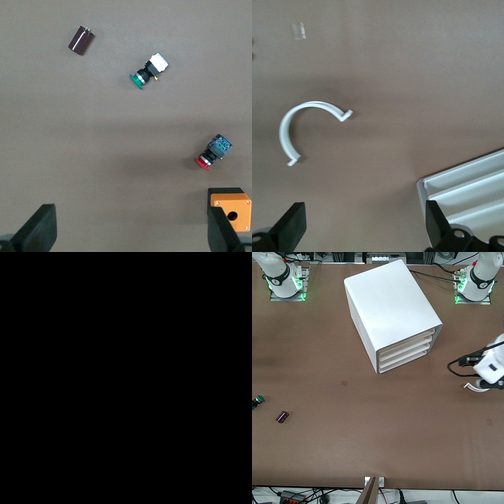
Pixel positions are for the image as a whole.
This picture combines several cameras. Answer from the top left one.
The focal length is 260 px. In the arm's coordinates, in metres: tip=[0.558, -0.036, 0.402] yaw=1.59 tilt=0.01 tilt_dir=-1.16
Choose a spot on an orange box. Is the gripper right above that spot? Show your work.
Orange box: pixel (233, 209)
Going straight down, the gripper lands at: (145, 123)
Offset right in the picture ≈ 0.180 m
Offset up in the picture ≈ -0.172 m
Picture right, in the arm's axes = (cos(yaw), sin(yaw)) = (cos(1.59), sin(1.59)) = (-0.019, 1.000)
Picture up, in the arm's axes = (-sin(yaw), cos(yaw)) = (-1.000, -0.019)
Move = offset right * picture right + offset up * picture up = 0.180 * (-0.019, 1.000) + (-0.172) * (-1.000, -0.019) = (0.169, 0.183) m
Target = tip + move = (0.558, -0.036) + (0.169, 0.183) = (0.727, 0.147) m
Length of the move = sqrt(0.169^2 + 0.183^2) = 0.249 m
Lined up (within 0.02 m)? 0.249 >= 0.02, so no
